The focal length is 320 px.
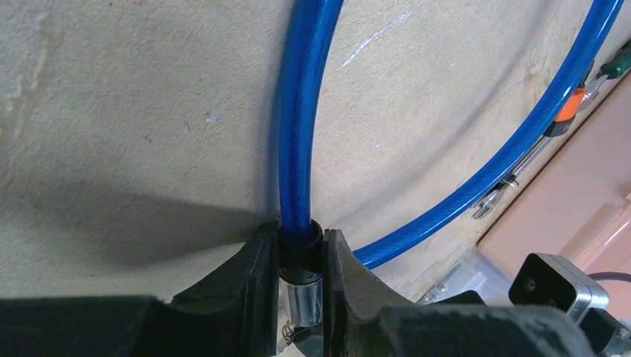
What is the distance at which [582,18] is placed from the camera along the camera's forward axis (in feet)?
0.779

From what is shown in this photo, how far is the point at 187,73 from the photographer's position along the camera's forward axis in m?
0.087

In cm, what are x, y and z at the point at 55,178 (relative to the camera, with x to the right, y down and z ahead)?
(-6.8, -0.1, 8.2)

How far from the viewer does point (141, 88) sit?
0.268 feet

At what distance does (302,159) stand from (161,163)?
0.046m

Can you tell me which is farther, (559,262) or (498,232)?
(498,232)

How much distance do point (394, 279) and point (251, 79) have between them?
0.945 ft

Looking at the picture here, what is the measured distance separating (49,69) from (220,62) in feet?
0.127

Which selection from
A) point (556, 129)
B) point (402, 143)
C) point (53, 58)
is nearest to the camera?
point (53, 58)

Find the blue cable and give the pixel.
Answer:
(298, 134)

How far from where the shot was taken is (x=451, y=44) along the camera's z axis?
0.506 feet

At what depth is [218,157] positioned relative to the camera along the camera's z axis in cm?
10.9

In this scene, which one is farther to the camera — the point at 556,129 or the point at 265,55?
the point at 556,129

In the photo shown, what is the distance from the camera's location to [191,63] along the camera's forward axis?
0.086 meters

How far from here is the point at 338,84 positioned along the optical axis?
124mm

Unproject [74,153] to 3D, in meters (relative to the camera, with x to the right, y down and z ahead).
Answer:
(-0.063, -0.007, 0.081)

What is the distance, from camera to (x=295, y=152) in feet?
0.369

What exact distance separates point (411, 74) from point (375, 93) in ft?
0.076
